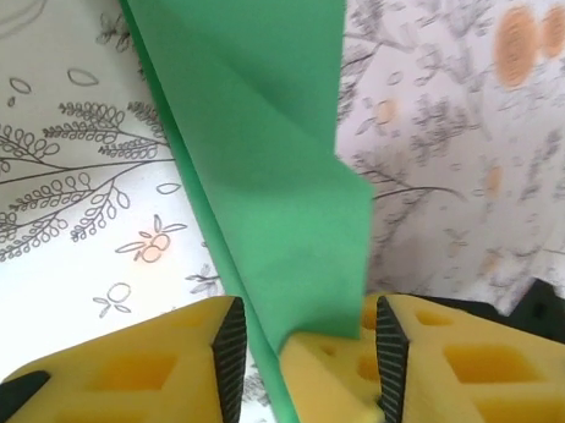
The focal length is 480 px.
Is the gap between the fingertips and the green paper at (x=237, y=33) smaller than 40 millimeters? no
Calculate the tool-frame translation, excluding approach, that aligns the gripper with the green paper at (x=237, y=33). left: 20 millimeters, up: 41 millimeters
